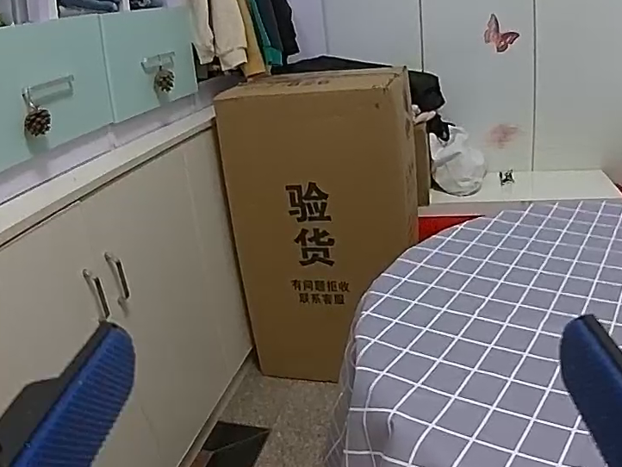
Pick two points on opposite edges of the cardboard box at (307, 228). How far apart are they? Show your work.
Physical size ≈ 46.9 cm
Edges: (234, 239), (416, 212)
Size in the image = sqrt((416 - 234)^2 + (239 - 212)^2) = 184 px
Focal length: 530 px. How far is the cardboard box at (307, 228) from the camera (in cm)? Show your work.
Depth = focal length * physical size / size in the image = 530 * 46.9 / 184 = 135.1 cm
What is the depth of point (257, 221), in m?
1.326
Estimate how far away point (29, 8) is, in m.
0.863
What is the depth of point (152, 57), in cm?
116.9
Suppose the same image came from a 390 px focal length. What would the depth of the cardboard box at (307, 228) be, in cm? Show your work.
Depth = focal length * physical size / size in the image = 390 * 46.9 / 184 = 99.4 cm
